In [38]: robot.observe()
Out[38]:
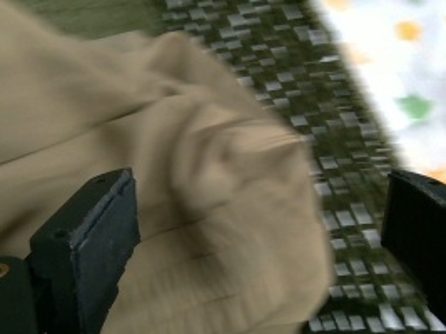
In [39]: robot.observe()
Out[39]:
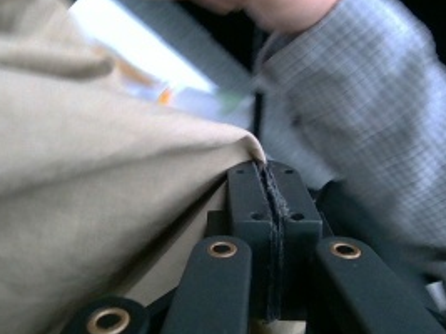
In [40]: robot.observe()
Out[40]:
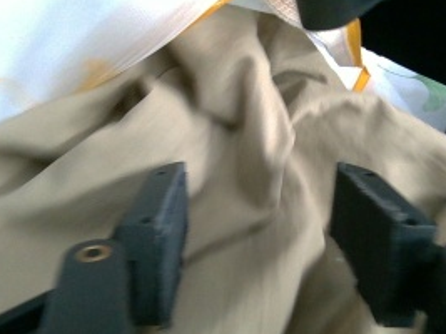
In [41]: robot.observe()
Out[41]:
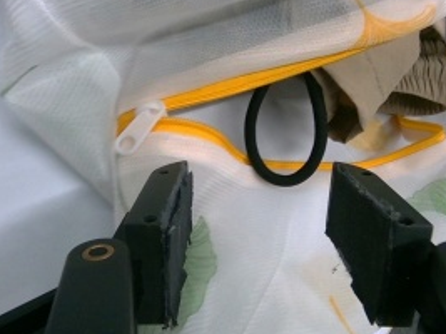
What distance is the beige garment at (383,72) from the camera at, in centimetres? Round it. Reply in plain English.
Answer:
The depth at the beige garment at (383,72) is 16 cm.
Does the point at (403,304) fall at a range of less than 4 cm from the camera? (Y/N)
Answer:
N
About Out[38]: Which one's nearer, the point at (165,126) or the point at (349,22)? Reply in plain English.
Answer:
Of the point at (165,126) and the point at (349,22), the camera is closer to the point at (165,126).
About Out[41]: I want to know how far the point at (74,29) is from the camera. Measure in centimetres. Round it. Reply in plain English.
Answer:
Relative to the camera, the point at (74,29) sits at a depth of 11 cm.
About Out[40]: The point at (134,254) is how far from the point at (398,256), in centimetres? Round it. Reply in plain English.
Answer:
The Euclidean distance from the point at (398,256) to the point at (134,254) measures 5 cm.
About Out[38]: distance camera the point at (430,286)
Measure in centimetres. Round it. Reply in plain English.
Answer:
The distance from the camera to the point at (430,286) comes out to 8 cm.
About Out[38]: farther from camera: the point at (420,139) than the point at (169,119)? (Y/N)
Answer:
Y
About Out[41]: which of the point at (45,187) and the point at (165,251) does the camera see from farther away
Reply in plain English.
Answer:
Given the point at (45,187) and the point at (165,251), the farther one from the lens is the point at (45,187).
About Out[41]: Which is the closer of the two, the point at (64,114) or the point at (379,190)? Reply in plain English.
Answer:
Measured from the camera, the closer of the point at (64,114) and the point at (379,190) is the point at (379,190).
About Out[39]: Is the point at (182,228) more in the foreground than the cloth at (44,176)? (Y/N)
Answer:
N
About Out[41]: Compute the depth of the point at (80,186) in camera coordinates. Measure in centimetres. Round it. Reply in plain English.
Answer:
The point at (80,186) is at a depth of 11 cm.
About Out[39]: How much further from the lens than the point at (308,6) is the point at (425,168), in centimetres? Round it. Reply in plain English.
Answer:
Behind the point at (308,6), at a greater camera distance, sits the point at (425,168), by 5 cm.
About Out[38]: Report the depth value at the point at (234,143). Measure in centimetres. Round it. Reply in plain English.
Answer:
The camera is separated from the point at (234,143) by 17 cm.
